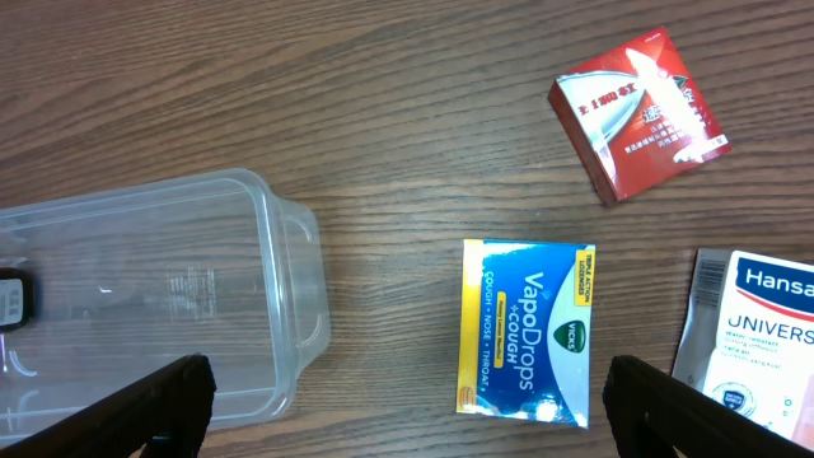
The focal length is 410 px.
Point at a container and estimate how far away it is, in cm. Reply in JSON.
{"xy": [173, 265], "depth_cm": 33.2}
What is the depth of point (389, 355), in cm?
30.1
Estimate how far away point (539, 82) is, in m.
0.291
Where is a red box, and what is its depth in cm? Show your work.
Pixel: (642, 129)
Edge pixels: (603, 55), (669, 177)
Size in pixels = sqrt((669 - 603)^2 + (177 - 55)^2) = 139 px
Real size ≈ 8.5 cm
Distance from the camera = focal length * real size / size in pixels = 410 * 8.5 / 139 = 25.1 cm
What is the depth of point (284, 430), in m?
0.311
